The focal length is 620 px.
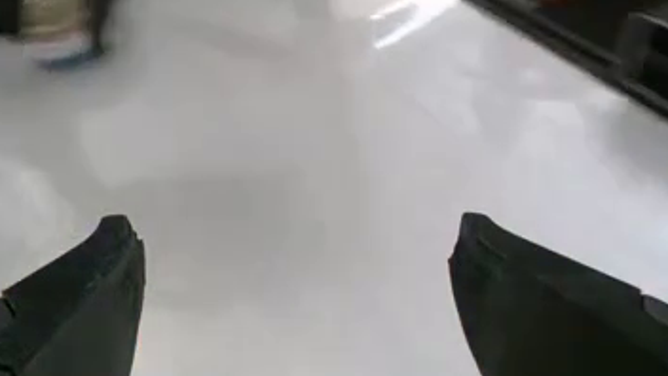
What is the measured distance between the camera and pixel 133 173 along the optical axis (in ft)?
1.25

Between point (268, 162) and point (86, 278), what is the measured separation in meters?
0.29

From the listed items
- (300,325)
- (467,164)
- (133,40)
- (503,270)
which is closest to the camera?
(503,270)

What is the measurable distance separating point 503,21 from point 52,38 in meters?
0.33

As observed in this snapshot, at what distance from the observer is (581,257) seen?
302 mm

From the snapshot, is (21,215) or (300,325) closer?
(300,325)

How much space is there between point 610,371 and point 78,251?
0.226 feet

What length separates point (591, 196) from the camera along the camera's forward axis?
32.3cm

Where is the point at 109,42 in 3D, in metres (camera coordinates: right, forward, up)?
(-0.189, 0.488, 0.122)

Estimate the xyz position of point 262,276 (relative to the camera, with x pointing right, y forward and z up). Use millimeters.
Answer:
(-37, 317, -45)

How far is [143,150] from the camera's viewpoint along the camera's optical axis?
39.3 centimetres

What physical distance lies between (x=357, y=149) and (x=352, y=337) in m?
0.12

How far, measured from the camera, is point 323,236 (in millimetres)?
329

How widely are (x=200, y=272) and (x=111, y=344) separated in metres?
0.24

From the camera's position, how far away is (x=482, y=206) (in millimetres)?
328

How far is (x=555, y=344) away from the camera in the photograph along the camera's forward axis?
83 millimetres

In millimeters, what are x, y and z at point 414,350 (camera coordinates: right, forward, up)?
(34, 282, -70)

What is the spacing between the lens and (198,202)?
1.171ft

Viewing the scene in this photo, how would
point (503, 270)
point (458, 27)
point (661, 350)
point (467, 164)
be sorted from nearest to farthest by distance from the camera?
1. point (661, 350)
2. point (503, 270)
3. point (467, 164)
4. point (458, 27)

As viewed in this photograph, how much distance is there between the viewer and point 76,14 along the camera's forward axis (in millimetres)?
447

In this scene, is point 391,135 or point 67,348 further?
point 391,135

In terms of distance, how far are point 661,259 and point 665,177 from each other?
0.163ft

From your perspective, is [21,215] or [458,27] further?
[458,27]
